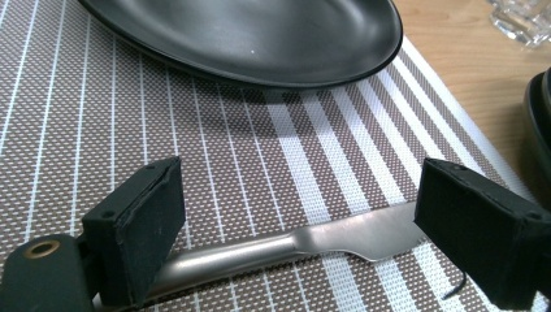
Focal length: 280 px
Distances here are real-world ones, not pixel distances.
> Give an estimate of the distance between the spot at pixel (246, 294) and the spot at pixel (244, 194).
4 centimetres
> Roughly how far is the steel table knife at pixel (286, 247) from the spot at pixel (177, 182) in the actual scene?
5 centimetres
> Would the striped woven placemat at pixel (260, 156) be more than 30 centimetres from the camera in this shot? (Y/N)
N
